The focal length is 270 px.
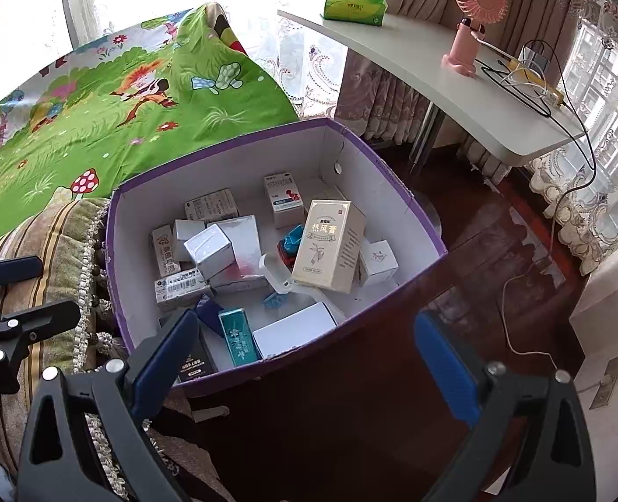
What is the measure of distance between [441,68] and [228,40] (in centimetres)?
35.9

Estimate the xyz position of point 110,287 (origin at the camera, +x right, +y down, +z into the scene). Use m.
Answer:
(-0.180, 0.037, 0.195)

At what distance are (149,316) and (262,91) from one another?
34.2 centimetres

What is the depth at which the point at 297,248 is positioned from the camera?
0.33 m

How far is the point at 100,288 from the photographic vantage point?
0.644 ft

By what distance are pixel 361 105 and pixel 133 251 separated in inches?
38.93

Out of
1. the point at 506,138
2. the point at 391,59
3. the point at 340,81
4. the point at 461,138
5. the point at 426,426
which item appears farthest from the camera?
the point at 461,138

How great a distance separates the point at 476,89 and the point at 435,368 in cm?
39.1

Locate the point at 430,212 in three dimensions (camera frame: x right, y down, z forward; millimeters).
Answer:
(543, -165, 1105)

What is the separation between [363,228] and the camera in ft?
0.99

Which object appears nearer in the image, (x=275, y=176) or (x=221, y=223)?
(x=221, y=223)

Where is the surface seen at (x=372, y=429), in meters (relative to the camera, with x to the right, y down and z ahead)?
(0.193, 0.553, 0.683)

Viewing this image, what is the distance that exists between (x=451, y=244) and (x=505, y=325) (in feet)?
1.43

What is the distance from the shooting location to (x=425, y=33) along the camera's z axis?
18.06 inches

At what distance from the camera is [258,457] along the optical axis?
621mm

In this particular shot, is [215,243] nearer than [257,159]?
Yes

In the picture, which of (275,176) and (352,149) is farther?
(275,176)

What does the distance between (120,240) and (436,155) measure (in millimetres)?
1443

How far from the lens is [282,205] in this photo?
13.64 inches

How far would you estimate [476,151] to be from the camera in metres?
1.11

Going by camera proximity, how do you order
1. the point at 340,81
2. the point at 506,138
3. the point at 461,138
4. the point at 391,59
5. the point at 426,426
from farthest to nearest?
the point at 461,138 → the point at 340,81 → the point at 426,426 → the point at 391,59 → the point at 506,138

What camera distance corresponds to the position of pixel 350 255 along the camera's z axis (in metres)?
0.29

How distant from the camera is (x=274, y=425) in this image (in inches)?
26.71
